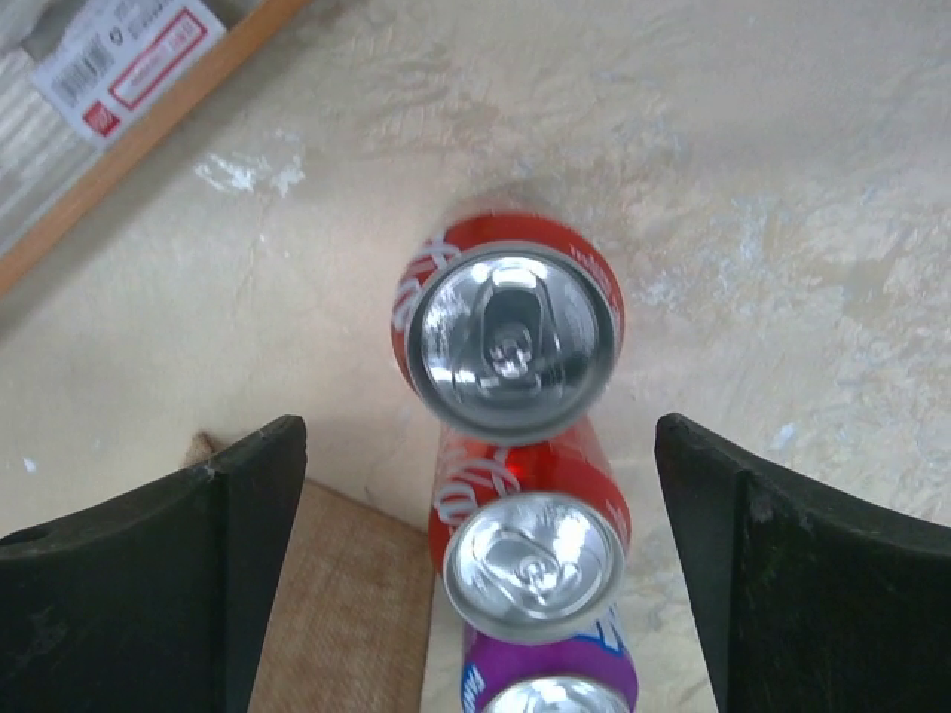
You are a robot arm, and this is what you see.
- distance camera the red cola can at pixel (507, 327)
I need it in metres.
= 0.146
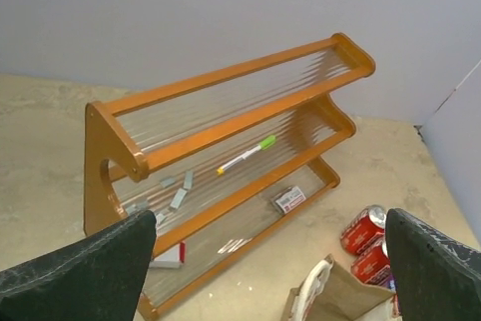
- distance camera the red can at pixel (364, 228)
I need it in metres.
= 0.748
